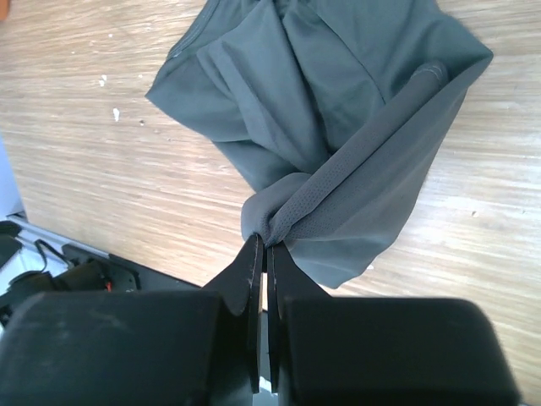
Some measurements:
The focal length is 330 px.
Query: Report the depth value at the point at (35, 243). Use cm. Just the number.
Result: 66.0
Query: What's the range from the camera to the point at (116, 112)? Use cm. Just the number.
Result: 41.4
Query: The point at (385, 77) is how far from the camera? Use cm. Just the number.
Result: 23.9
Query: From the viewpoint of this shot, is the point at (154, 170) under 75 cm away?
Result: Yes
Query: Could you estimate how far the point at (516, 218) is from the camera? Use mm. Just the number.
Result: 235
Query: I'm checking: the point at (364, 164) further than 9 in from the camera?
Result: No
